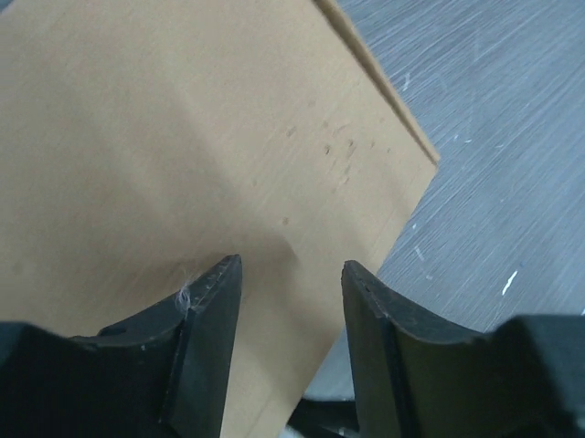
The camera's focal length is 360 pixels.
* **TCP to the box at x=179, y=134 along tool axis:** 1.0 inches
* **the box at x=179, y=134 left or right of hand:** Left
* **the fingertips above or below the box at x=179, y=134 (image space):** Below
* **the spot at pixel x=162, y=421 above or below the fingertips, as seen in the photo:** Below
